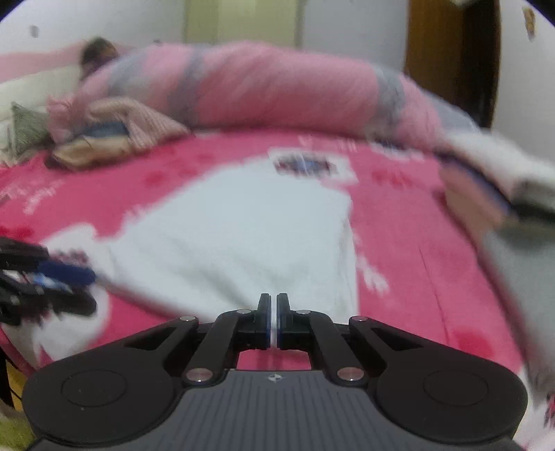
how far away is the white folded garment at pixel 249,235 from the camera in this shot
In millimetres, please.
259 mm
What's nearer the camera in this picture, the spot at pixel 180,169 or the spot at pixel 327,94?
The spot at pixel 180,169
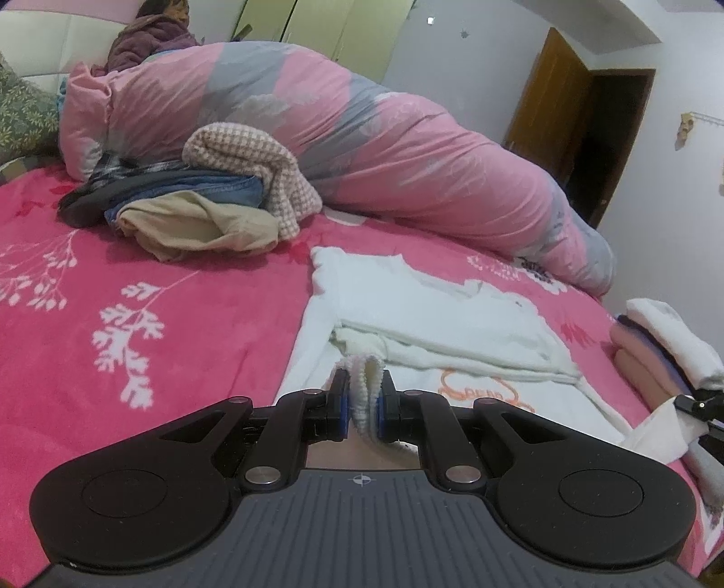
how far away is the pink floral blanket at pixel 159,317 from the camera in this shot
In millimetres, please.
292 mm
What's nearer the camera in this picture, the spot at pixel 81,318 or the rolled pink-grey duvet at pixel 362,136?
The spot at pixel 81,318
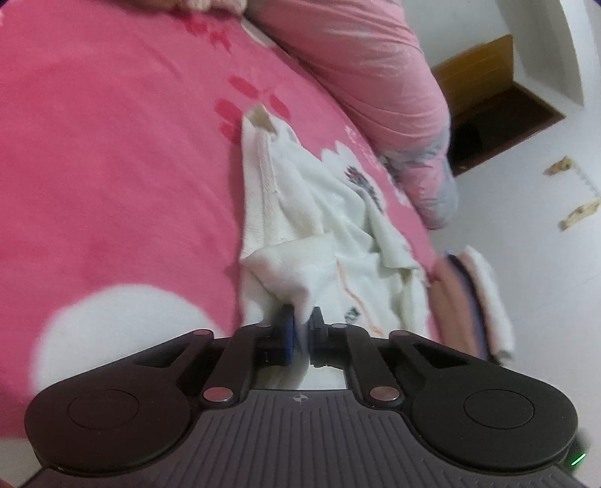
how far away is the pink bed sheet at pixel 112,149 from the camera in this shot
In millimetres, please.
131 mm
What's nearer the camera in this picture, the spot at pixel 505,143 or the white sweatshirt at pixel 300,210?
The white sweatshirt at pixel 300,210
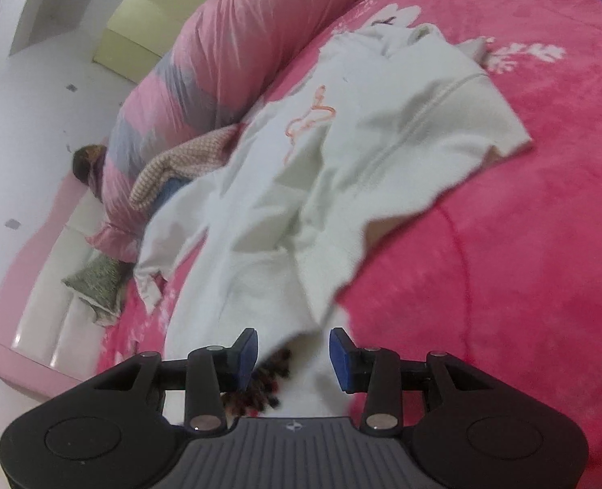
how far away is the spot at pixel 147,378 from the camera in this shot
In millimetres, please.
69 mm
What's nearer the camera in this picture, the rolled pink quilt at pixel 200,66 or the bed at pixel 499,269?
The bed
